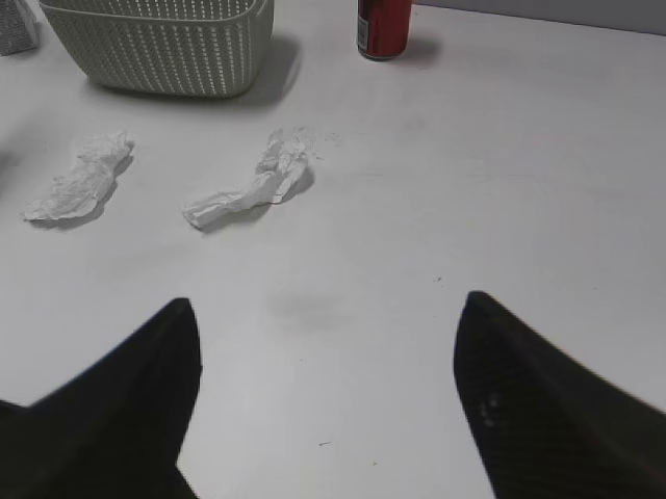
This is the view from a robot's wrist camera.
Estimate the distance from the camera to the basket at pixel (177, 47). I need it in centimetres. Just the number. 46
What left-right and up-down translation of the end effector aligns it with the basket at pixel (177, 47), leaving depth alone in centimetres? left by 13, then up by 3
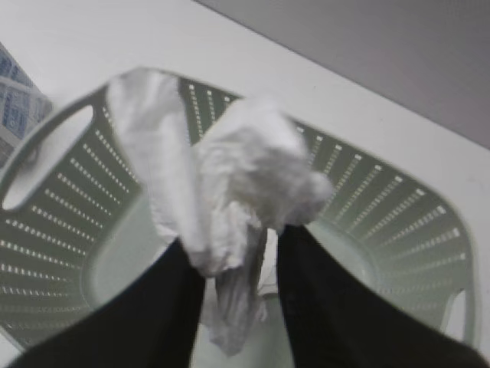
Estimate the distance from the camera to the basket at pixel (80, 238). I need it in centimetres. Just the number. 23
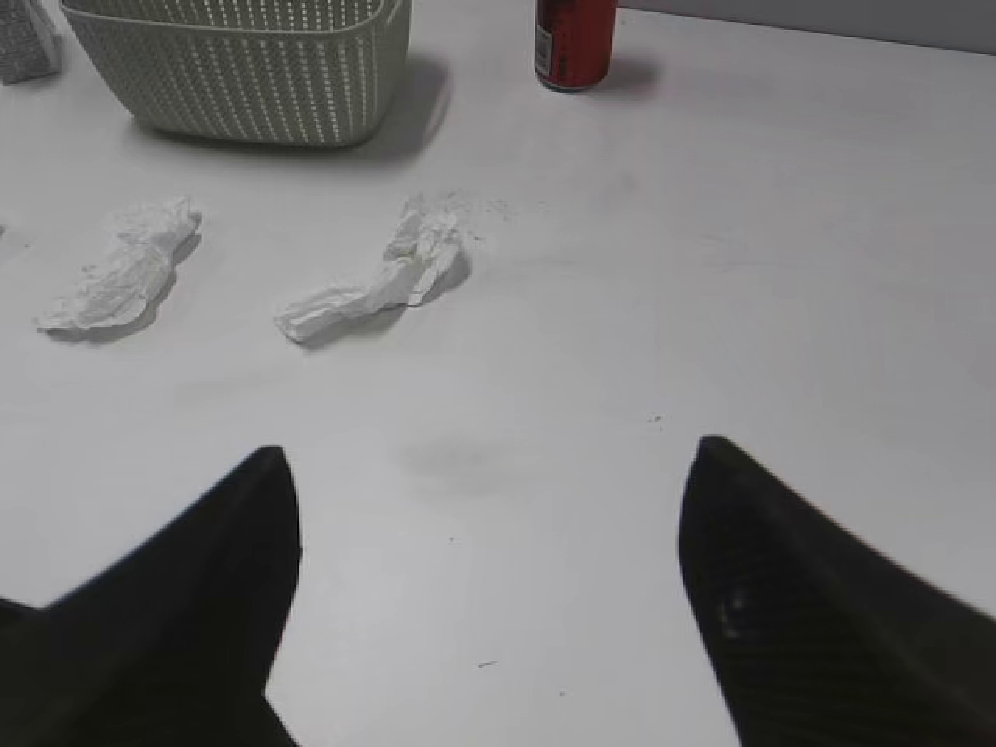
Estimate the distance from the camera to the basket at pixel (254, 70). I need it in centimetres. Just the number. 47
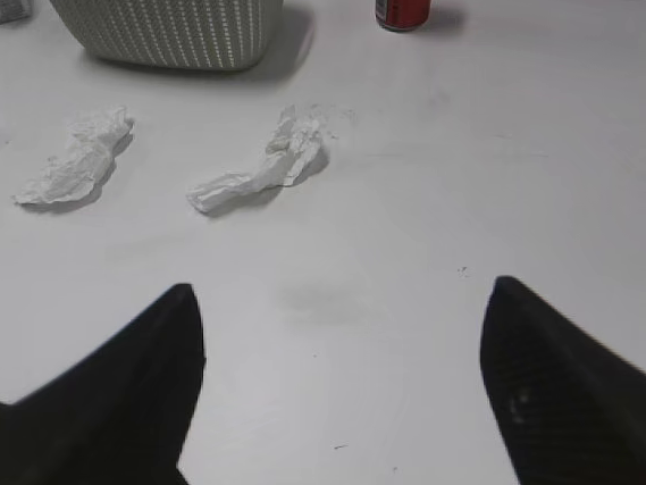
Estimate the distance from the camera to the basket at pixel (198, 14). I need it in centimetres. Just the number. 46
